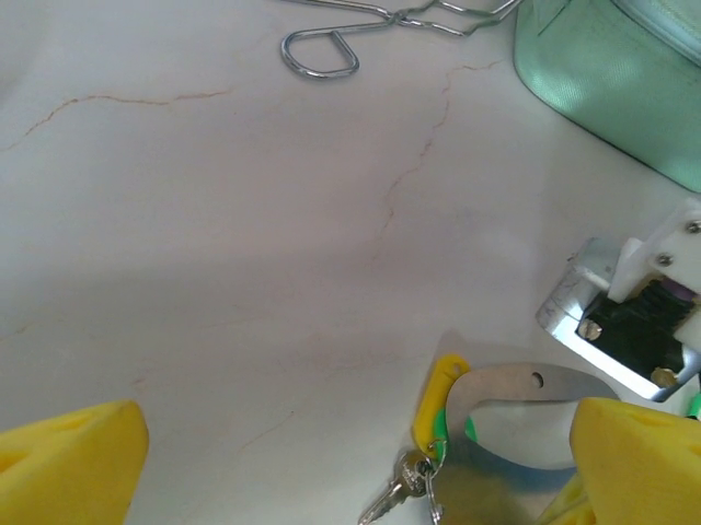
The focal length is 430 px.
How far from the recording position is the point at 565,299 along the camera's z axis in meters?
0.122

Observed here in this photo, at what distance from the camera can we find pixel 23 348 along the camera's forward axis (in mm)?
146

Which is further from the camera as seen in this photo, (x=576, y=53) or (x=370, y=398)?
(x=576, y=53)

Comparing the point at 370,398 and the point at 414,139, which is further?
the point at 414,139

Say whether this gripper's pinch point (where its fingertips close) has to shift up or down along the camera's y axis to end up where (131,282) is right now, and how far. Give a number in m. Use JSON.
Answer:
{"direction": "up", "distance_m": 0.027}

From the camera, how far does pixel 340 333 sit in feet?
0.632

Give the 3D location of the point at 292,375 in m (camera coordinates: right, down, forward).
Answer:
(-0.024, 0.047, 0.177)

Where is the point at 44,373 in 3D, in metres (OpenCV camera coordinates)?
(-0.104, 0.038, 0.145)

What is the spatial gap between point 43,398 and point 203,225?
0.086m

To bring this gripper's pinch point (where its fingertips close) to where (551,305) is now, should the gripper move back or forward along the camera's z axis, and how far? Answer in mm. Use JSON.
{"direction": "forward", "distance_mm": 31}

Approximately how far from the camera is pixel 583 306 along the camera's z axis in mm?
121

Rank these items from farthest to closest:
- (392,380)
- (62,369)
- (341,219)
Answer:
(341,219) > (392,380) > (62,369)

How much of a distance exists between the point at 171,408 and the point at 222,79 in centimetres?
16.6

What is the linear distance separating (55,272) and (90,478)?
110mm

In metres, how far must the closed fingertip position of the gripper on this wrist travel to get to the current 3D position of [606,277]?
0.079

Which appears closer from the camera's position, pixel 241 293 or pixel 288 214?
pixel 241 293

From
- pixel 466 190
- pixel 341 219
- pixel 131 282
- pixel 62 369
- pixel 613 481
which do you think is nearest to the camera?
pixel 613 481

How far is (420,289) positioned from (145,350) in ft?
0.421

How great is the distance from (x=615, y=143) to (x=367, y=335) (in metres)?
0.285

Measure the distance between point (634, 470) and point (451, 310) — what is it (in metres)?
0.148

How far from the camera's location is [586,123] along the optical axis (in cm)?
33.8

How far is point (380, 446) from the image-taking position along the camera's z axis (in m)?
0.179

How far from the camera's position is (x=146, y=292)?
0.168 m

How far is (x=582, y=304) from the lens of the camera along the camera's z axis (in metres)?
0.121

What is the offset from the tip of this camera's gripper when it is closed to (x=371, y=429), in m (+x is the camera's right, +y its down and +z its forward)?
(0.007, 0.035, 0.087)

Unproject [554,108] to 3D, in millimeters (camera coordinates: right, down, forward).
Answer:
(160, -121, 337)

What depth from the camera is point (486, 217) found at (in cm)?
26.0
